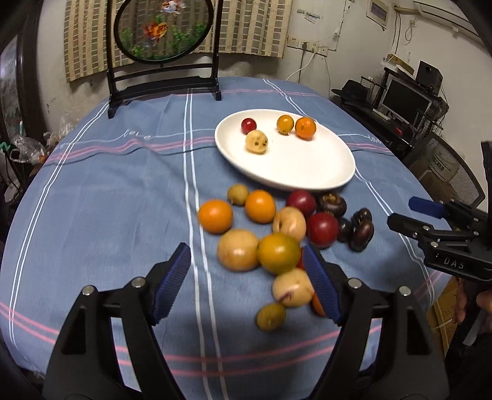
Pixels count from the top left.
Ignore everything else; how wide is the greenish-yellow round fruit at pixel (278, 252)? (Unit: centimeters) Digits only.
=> 3.9
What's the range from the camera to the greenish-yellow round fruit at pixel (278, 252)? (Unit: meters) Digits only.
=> 0.154
